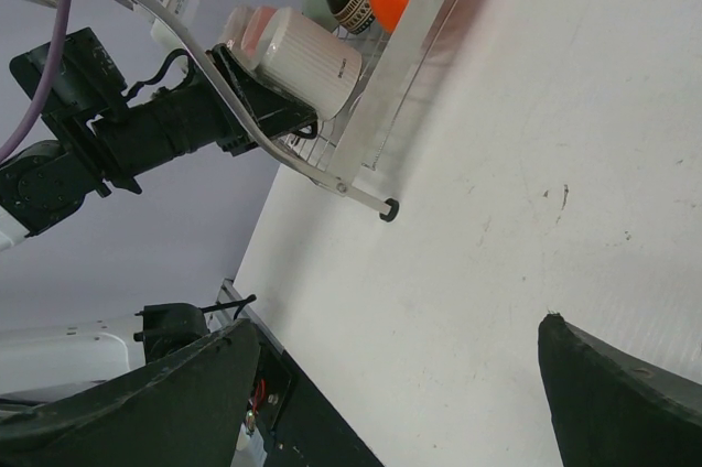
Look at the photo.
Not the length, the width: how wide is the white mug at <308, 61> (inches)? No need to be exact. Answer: 4 inches
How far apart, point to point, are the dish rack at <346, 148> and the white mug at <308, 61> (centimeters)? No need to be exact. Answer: 12 centimeters
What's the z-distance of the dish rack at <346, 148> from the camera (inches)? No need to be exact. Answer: 17 inches
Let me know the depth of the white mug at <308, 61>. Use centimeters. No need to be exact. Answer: 49 centimeters
